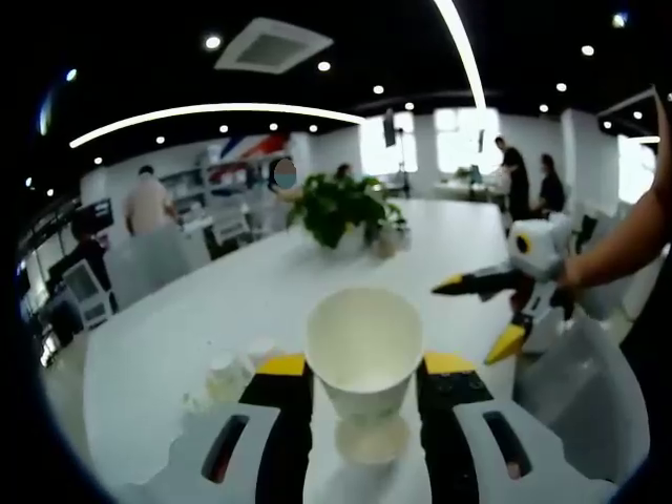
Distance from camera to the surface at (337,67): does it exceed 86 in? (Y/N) Y
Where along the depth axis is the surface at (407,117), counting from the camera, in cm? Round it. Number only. 488
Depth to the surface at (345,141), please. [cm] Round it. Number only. 597
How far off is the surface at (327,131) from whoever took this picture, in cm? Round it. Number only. 612
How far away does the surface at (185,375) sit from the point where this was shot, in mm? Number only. 311
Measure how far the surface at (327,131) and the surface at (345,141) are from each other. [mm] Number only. 784
